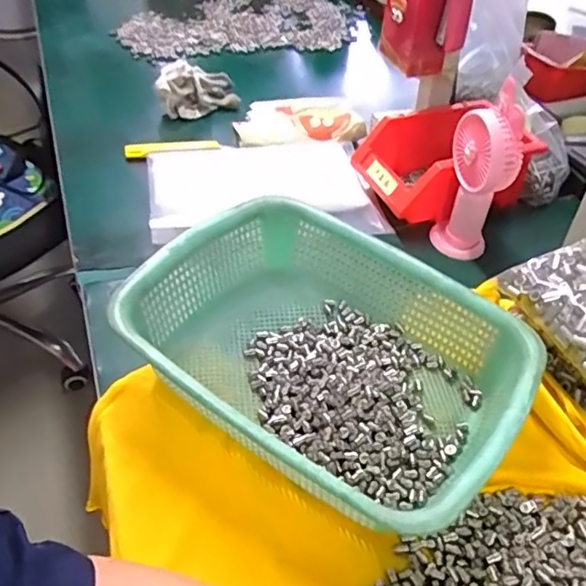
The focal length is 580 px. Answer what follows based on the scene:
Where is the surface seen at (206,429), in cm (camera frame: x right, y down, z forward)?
(-6.5, 10.5, 43.5)

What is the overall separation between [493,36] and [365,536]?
2.186ft

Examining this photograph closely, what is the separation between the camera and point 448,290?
0.476 m

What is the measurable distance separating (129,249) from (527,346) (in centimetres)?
40.0

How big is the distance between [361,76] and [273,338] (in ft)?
3.092

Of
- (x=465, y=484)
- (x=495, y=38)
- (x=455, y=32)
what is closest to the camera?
(x=465, y=484)

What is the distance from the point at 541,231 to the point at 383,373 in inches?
13.26

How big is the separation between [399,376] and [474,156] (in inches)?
9.54

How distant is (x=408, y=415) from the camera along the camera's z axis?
43.9 centimetres

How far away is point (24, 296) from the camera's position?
5.092ft

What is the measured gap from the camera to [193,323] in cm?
50.8

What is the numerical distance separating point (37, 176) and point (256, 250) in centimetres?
86.7

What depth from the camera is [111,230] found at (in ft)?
2.102

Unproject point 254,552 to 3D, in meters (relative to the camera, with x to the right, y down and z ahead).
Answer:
(-0.026, 0.178, 0.379)

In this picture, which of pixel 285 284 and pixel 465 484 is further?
pixel 285 284

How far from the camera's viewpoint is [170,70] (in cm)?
83.1

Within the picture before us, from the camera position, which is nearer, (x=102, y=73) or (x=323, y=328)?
(x=323, y=328)

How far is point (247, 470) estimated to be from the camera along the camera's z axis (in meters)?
0.416

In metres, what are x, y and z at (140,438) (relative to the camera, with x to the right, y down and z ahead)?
(-0.116, 0.113, 0.441)

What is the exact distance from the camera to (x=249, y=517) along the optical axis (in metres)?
0.395

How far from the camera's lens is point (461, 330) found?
48.5 cm

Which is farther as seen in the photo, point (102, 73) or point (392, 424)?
point (102, 73)

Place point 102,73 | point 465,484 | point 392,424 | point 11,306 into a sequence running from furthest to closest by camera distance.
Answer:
1. point 11,306
2. point 102,73
3. point 392,424
4. point 465,484
